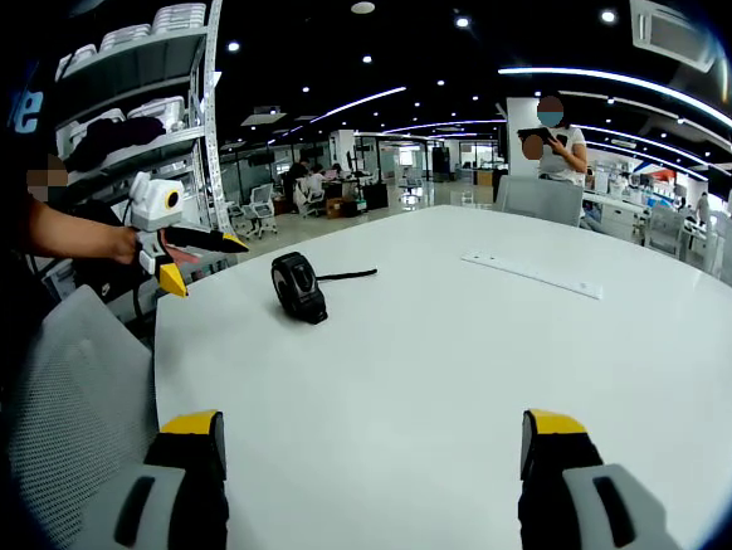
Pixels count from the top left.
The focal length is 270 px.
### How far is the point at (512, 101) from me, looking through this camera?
395.2 centimetres

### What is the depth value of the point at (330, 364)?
28.0 centimetres

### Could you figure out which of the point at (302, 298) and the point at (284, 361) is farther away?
The point at (302, 298)

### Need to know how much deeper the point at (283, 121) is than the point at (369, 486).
500.8 centimetres

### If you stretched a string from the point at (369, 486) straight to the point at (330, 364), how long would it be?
14.9 centimetres

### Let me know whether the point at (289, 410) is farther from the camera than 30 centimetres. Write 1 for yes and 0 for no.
0

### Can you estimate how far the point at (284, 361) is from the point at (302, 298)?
9.5 centimetres

